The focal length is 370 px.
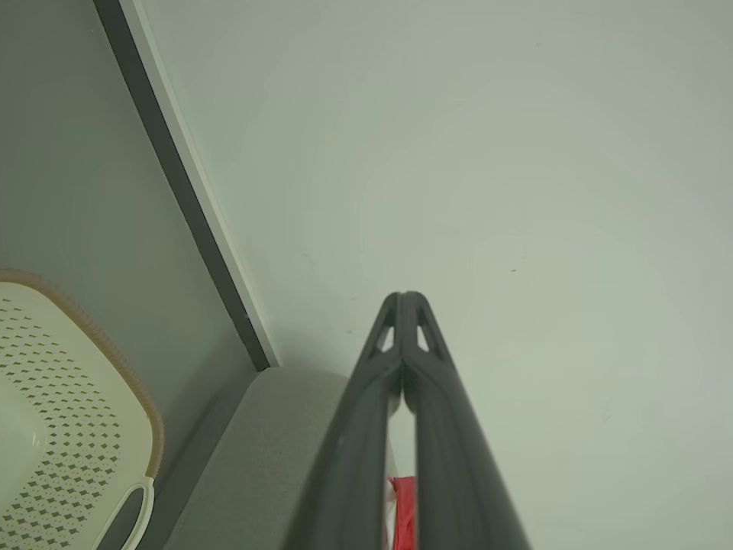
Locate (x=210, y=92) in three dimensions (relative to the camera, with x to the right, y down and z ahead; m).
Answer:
(-0.244, -0.288, 0.603)

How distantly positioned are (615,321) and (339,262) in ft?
1.822

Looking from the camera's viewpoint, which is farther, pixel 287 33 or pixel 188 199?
pixel 188 199

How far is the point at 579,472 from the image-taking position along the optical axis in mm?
891

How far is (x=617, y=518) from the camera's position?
0.963m

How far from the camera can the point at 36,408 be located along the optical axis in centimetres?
44.1

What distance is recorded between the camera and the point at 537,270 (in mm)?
643

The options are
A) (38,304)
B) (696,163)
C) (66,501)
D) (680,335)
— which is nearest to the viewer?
(38,304)

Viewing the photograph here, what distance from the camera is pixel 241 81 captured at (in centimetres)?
58.5

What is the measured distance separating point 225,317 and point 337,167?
41.0 centimetres

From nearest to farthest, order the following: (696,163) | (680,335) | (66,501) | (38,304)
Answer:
(38,304) → (66,501) → (696,163) → (680,335)

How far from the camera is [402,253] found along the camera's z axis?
2.220ft

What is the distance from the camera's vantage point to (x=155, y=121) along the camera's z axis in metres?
0.627

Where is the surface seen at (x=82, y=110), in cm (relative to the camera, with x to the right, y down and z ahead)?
(-40.5, -23.6, 54.9)

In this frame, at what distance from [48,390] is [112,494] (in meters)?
0.141

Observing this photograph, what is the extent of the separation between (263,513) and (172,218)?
20.37 inches

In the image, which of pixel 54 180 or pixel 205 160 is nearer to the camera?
pixel 54 180

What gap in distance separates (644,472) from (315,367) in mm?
903

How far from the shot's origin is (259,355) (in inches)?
33.15

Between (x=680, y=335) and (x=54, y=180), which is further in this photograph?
(x=680, y=335)

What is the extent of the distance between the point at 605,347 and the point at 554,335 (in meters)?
0.108

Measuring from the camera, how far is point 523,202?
23.16 inches

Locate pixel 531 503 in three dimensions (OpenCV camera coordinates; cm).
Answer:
(49.6, 68.8, 99.9)
